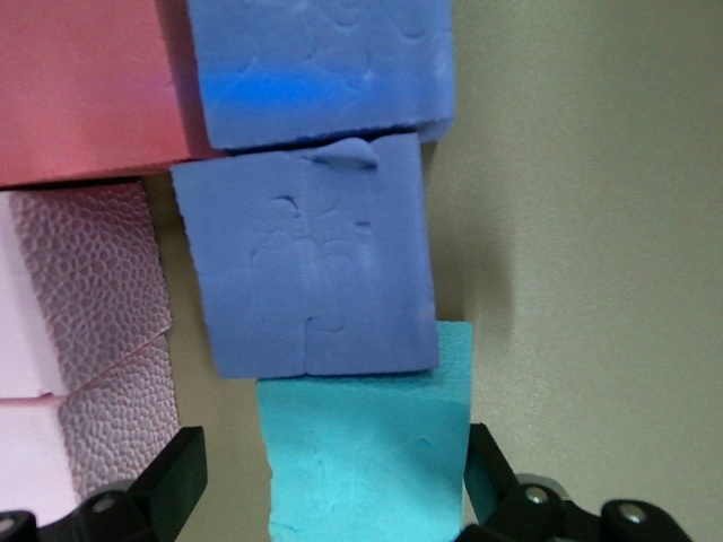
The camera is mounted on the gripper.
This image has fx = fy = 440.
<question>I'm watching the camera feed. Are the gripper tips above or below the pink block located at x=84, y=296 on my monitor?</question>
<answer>below</answer>
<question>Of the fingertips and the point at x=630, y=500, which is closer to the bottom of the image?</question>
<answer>the point at x=630, y=500</answer>
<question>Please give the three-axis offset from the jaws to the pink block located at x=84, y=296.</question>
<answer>7.6 cm to the left; 5.5 cm up; 2.2 cm back</answer>
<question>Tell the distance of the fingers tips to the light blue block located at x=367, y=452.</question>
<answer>4.5 cm</answer>
